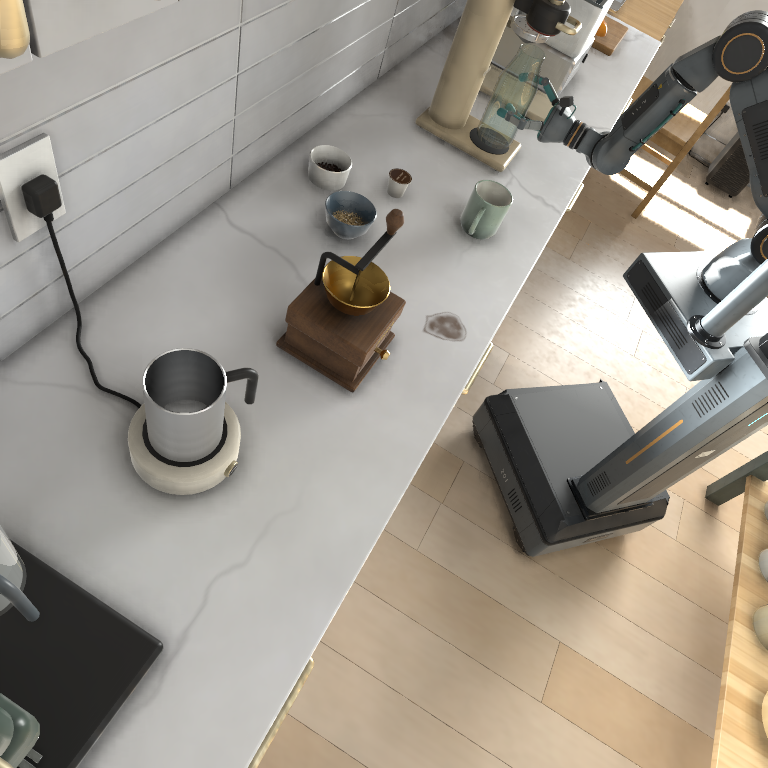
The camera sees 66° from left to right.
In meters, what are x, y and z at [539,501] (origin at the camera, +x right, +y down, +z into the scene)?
(0.474, 0.358, 1.811)

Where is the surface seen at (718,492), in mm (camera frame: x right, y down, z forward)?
(1246, 404, 2214)

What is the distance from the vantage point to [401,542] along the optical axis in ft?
6.05

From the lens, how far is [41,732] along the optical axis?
23.63 inches

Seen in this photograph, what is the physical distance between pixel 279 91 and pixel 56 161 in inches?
20.23

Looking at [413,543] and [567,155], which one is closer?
[567,155]

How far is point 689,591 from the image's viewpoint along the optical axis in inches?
79.56

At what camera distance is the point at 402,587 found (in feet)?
5.80

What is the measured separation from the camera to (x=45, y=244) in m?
0.78

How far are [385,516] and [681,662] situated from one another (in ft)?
5.05

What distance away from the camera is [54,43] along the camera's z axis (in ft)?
0.83

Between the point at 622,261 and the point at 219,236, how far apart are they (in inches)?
96.15

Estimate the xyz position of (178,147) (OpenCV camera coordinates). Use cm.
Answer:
(-31.9, -36.8, 92.4)

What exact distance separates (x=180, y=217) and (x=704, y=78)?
3.355ft

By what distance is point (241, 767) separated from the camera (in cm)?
64.8

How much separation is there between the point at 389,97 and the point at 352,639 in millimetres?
1436

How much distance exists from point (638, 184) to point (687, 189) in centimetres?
66.4

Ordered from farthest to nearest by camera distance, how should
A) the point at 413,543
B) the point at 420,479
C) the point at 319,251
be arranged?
the point at 420,479
the point at 413,543
the point at 319,251

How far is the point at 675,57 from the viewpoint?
3522 mm

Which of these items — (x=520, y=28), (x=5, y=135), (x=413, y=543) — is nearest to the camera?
(x=5, y=135)

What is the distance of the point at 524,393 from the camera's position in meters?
1.98

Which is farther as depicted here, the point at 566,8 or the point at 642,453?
the point at 642,453

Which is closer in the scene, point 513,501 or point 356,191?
point 356,191
